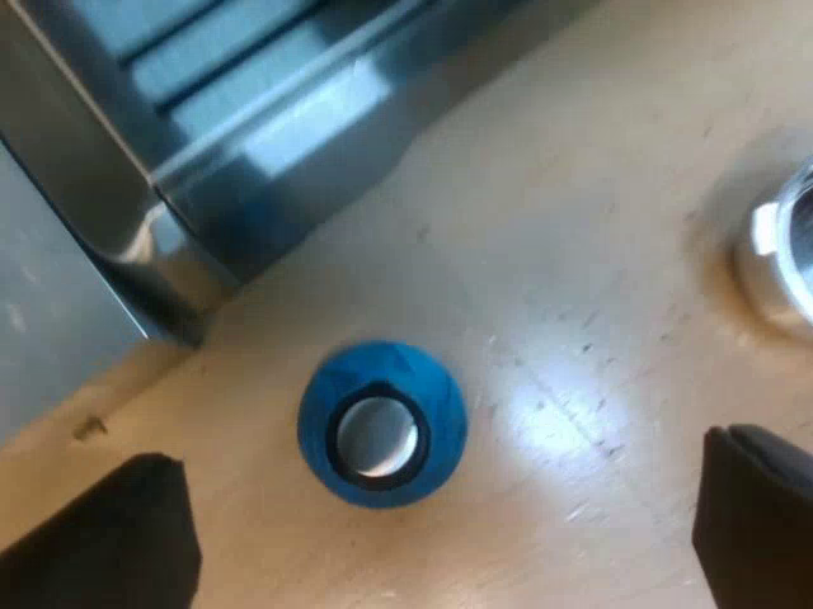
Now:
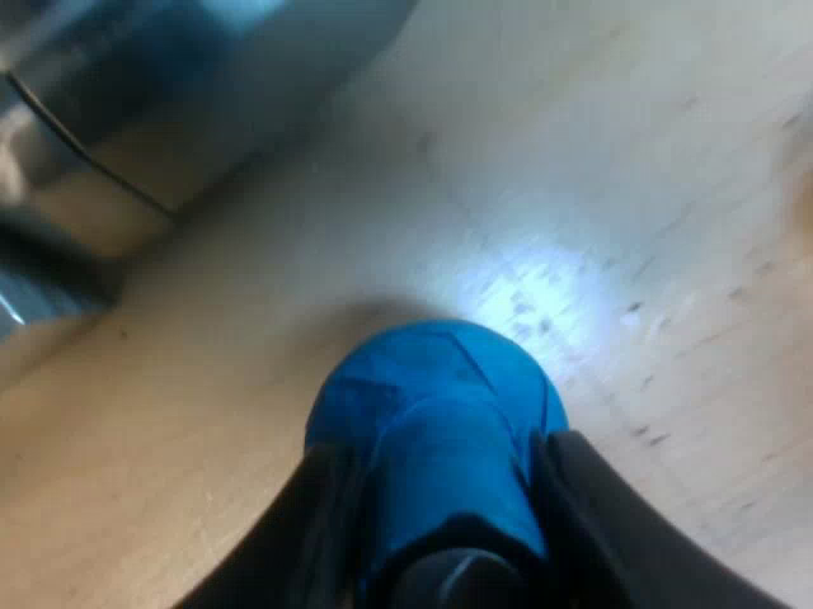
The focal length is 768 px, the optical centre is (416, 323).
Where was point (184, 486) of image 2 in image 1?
[246, 489]
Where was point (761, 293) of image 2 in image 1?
[683, 337]
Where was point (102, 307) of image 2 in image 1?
[190, 346]
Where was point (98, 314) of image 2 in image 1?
[187, 351]
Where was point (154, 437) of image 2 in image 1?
[225, 451]
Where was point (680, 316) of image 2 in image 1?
[621, 355]
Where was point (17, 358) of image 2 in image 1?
[139, 375]
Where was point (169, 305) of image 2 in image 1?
[239, 351]
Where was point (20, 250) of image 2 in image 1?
[146, 301]
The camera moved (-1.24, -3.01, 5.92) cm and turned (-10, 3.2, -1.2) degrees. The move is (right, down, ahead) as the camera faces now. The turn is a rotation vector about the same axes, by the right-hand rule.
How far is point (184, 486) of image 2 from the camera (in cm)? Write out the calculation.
In image 1: (246, 489)
Lens distortion: small
Without the rotation = (246, 489) rotated by (10, -3.2, 1.2) degrees = (202, 350)
Disparity in y = 350 − 486 = -136 px
Pixels from centre = 350 − 323 = 27 px
Depth = (focal length × move down − pixels from centre × move ahead) ÷ disparity = (768 × (-3.01) − 27 × 5.92) ÷ (-136) = (-2311.68 − 159.84) ÷ (-136) = -2471.52 ÷ (-136) = 18.2 cm
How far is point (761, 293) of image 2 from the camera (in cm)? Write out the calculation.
In image 1: (683, 337)
Lens distortion: small
Without the rotation = (683, 337) rotated by (10, -3.2, 1.2) degrees = (639, 208)
Disparity in x = 639 − 761 = -122 px
Pixels from centre = 639 − 416 = 223 px
Depth = (focal length × move right − pixels from centre × move ahead) ÷ disparity = (768 × (-1.24) − 223 × 5.92) ÷ (-122) = (-952.32 − 1320.16) ÷ (-122) = -2272.48 ÷ (-122) = 18.6 cm
